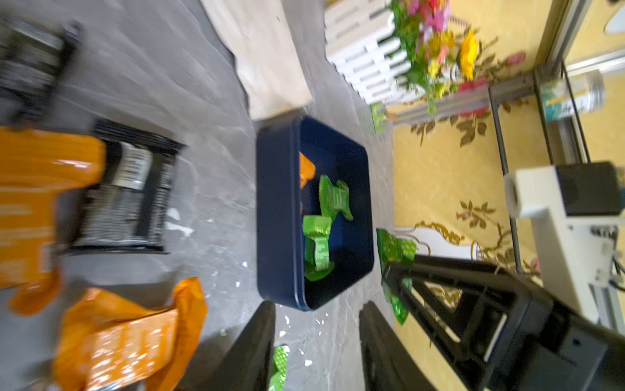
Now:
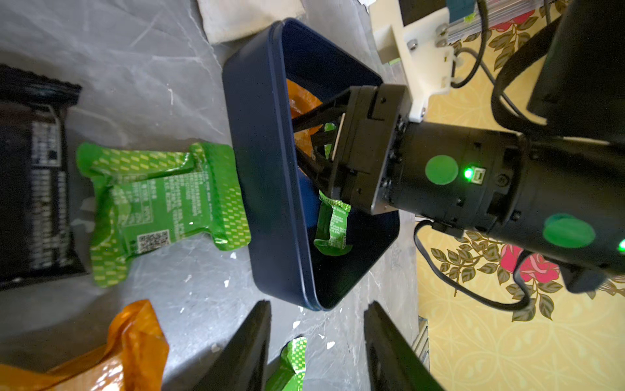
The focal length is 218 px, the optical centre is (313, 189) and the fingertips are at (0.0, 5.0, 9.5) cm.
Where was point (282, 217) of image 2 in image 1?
[285, 238]
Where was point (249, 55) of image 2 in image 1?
[276, 132]
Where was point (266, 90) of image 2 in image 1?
[284, 154]
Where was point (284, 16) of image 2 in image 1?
[299, 103]
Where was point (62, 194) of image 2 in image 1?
[167, 204]
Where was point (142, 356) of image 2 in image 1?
[188, 314]
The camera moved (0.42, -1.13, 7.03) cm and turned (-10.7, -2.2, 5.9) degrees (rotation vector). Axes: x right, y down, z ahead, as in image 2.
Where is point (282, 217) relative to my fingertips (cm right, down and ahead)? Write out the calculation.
Same point in image 1: (285, 238)
Lens distortion: small, but non-square pixels can throw off triangulation
Depth ≈ 14.3 cm
Right of the camera = (x - centre x) · depth / focal length = (282 - 313) · 14.3 / 218 = -2.0 cm
Down from the camera = (y - centre y) · depth / focal length = (217 - 189) · 14.3 / 218 = 1.8 cm
Offset = (right, down, depth) - fingertips = (-2.0, 1.8, 14.3) - (0.0, 5.0, 9.5) = (-2.0, -3.2, 4.8) cm
Between the fingers? no
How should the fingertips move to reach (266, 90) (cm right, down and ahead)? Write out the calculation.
Same point in image 1: (284, 154)
Lens distortion: small, but non-square pixels can throw off triangulation
Depth ≈ 13.5 cm
Right of the camera ≈ -2.9 cm
Down from the camera ≈ -5.8 cm
Offset = (right, down, depth) - fingertips = (-2.9, -5.8, 13.5) - (0.0, 5.0, 9.5) = (-2.9, -10.8, 4.0) cm
Between the fingers? no
